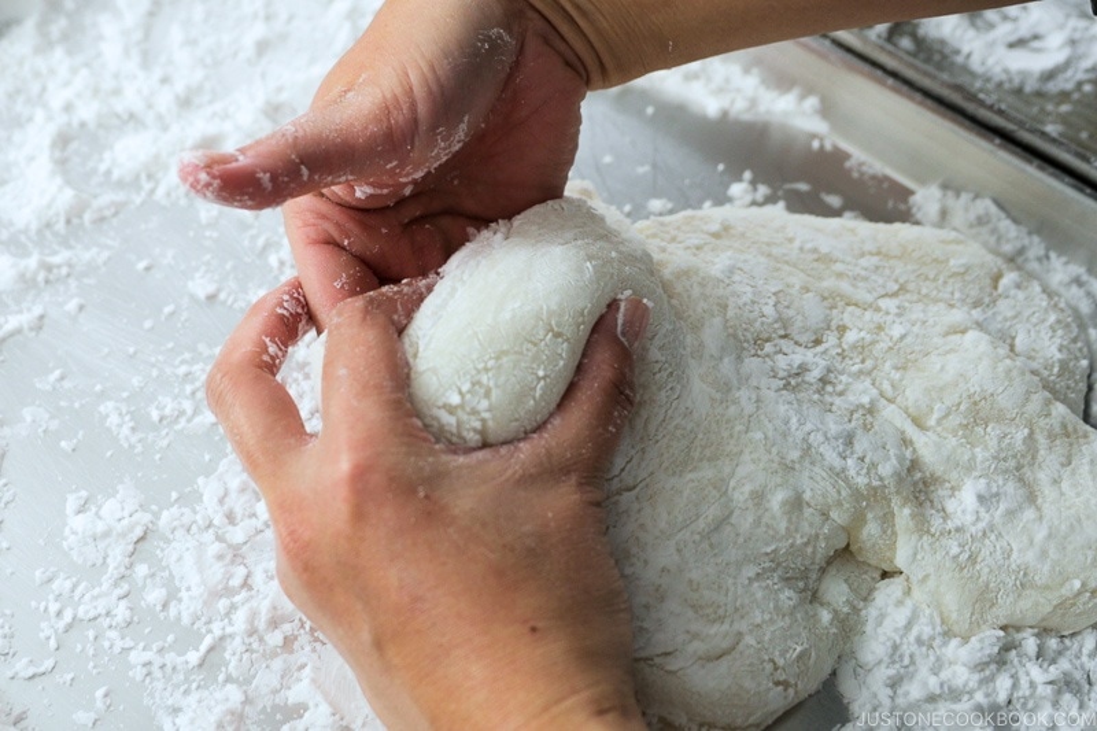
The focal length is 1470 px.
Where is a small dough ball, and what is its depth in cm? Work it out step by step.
Pixel: (516, 320)
Endpoints: (425, 424), (604, 221)
Span in the image = √((604 − 425)² + (424 − 221)²) = 271 px
Actual span ≈ 6.0 cm
Distance = focal length × actual span / span in the image = 1470 × 6.0 / 271 = 32.5 cm
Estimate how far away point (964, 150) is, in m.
0.44
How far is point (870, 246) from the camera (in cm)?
40.0
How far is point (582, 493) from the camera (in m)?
0.32
